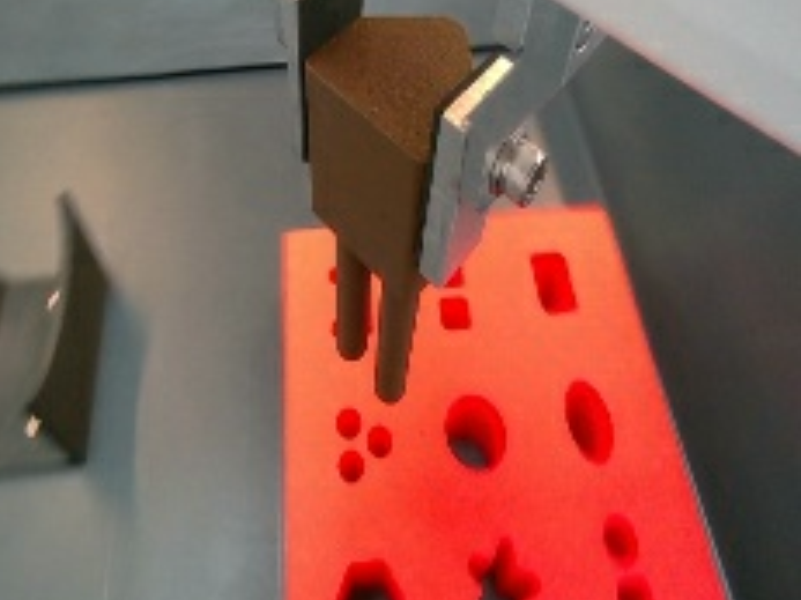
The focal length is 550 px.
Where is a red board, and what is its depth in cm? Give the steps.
Pixel: (580, 532)
Endpoints: (285, 482), (679, 448)
Span in the image = √((679 − 285)² + (482 − 448)²) = 395 px
True span ≈ 22.8 cm
Distance from the camera = focal length × true span / span in the image = 550 × 22.8 / 395 = 31.7 cm
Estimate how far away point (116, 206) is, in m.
0.457
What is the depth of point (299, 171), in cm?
47.0
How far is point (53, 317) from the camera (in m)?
0.348
